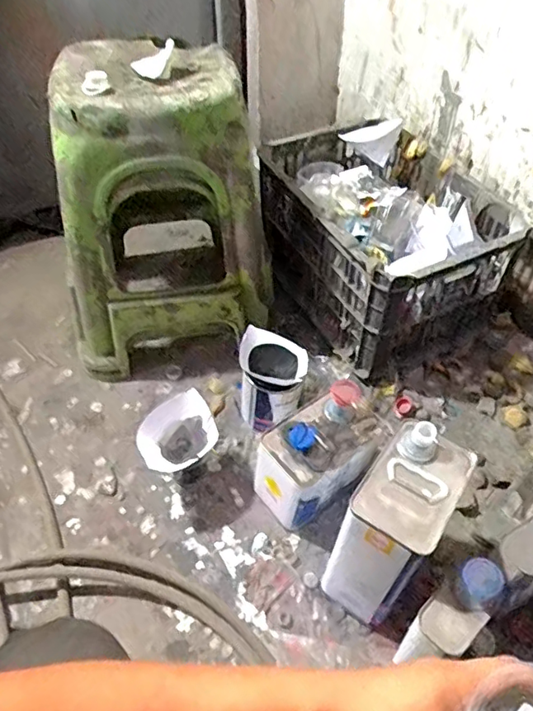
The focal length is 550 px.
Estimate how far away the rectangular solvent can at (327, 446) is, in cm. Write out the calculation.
Edge pixels: (259, 499), (372, 409)
Actual span ≈ 22.9 cm
Span in pixels = √((372 − 259)² + (499 − 409)²) = 144 px
Depth = focal length × actual span ÷ span in pixels = 550 × 22.9 ÷ 144 = 87.5 cm
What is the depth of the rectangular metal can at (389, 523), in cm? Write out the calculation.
Edge pixels: (448, 439), (338, 604)
Actual span ≈ 26.9 cm
Span in pixels = √((448 − 338)² + (604 − 439)²) = 198 px
Depth = focal length × actual span ÷ span in pixels = 550 × 26.9 ÷ 198 = 74.7 cm
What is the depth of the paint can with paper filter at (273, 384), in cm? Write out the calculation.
Edge pixels: (264, 329), (264, 432)
Actual span ≈ 18.1 cm
Span in pixels = 432 − 329 = 103 px
Depth = focal length × actual span ÷ span in pixels = 550 × 18.1 ÷ 103 = 96.7 cm
